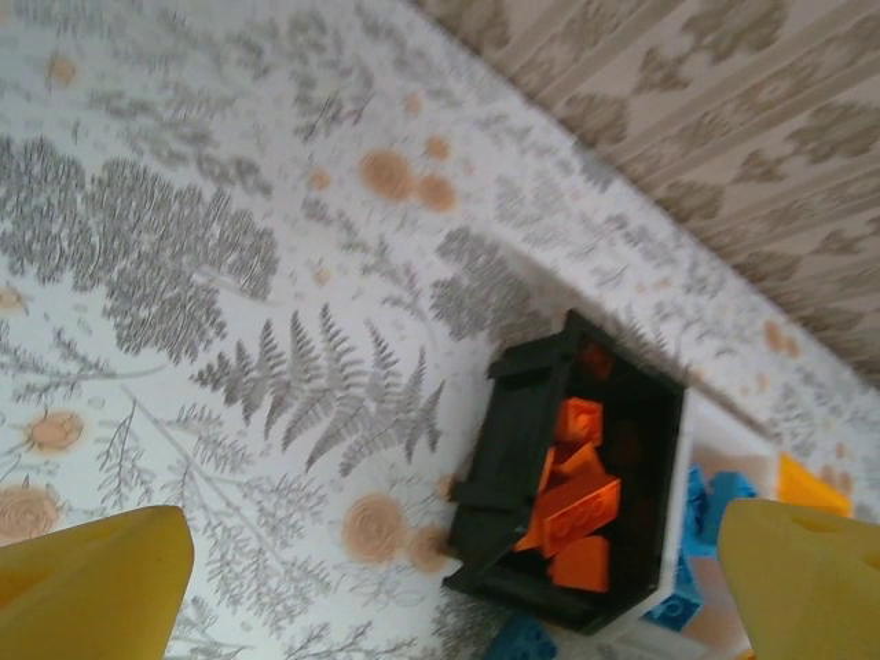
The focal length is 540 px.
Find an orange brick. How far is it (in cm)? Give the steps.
Pixel: (579, 567)
Endpoints: (552, 564), (608, 564)
Size in the image = 608 - 552 = 56 px
True size ≈ 3.7 cm
Depth = focal length × true size / size in the image = 540 × 3.7 / 56 = 35.7 cm
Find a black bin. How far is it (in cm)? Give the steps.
Pixel: (542, 371)
Endpoints: (532, 613), (615, 341)
Size in the image = √((615 - 532)² + (613 - 341)²) = 284 px
True size ≈ 17.9 cm
Depth = focal length × true size / size in the image = 540 × 17.9 / 284 = 34.0 cm
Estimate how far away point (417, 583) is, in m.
0.330
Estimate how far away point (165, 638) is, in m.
0.088
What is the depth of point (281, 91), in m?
0.353
